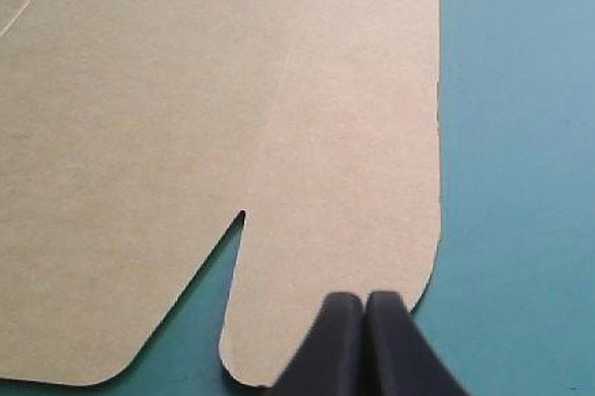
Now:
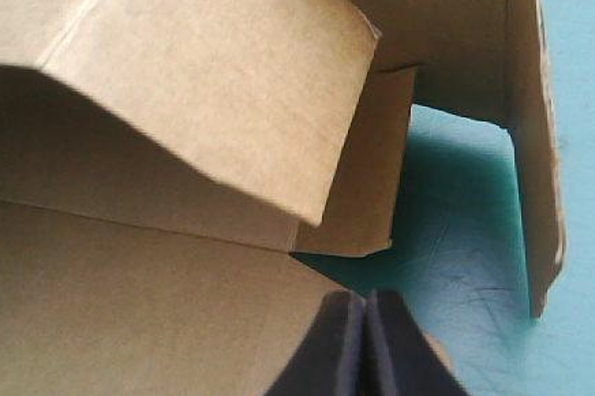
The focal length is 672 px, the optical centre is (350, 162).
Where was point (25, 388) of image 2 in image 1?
out of view
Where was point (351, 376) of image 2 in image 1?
on the gripper
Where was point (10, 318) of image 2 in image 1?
out of view
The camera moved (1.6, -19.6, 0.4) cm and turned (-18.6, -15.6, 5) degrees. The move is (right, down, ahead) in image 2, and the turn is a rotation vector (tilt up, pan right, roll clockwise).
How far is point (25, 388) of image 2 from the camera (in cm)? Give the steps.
Same point in image 1: out of view, so can't triangulate
Depth: about 36.0 cm
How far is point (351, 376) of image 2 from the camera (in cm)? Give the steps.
Same point in image 1: it moves with the camera, so can't triangulate
Depth: about 9.1 cm
